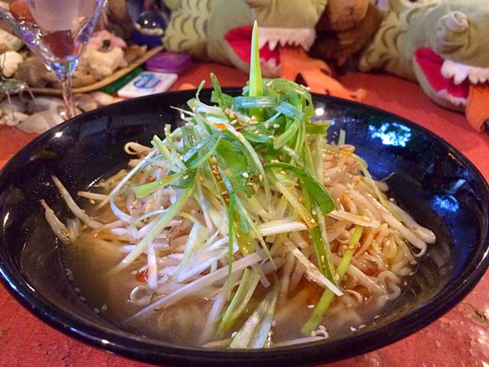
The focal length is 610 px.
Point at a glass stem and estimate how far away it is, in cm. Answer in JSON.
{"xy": [68, 97], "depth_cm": 38.0}
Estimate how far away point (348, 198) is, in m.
0.311
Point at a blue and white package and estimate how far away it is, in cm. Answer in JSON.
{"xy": [147, 84], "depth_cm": 45.9}
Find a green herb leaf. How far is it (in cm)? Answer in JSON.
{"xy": [309, 186], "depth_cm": 28.8}
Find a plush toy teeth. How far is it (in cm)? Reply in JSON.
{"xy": [286, 37], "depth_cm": 43.7}
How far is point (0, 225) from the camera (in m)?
0.275
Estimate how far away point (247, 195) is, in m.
0.284
